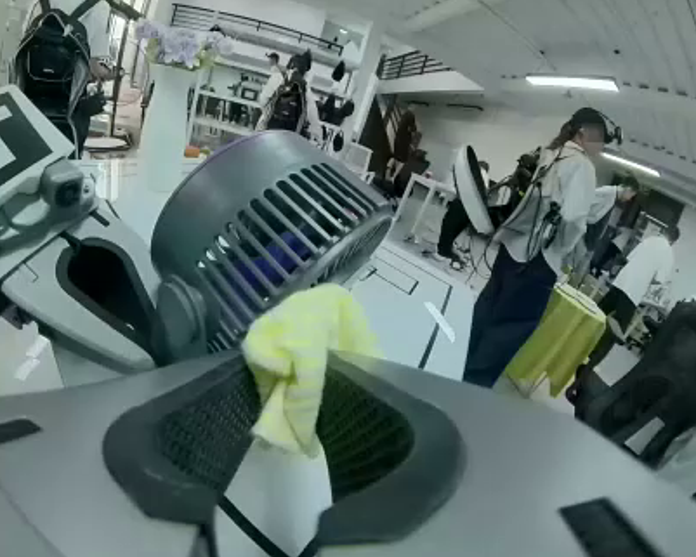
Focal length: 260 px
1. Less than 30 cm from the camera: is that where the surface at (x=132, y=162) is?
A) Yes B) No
B
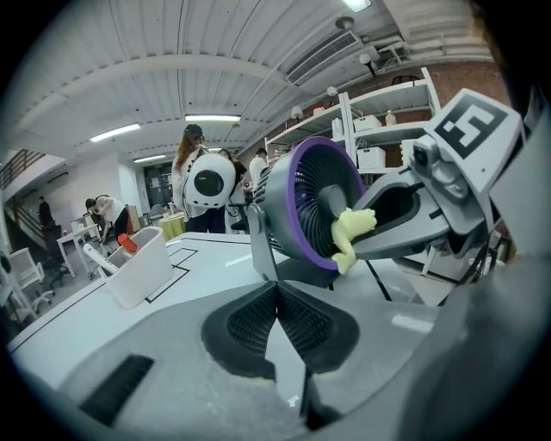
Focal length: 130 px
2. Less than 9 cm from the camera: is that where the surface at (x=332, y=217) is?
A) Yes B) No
B
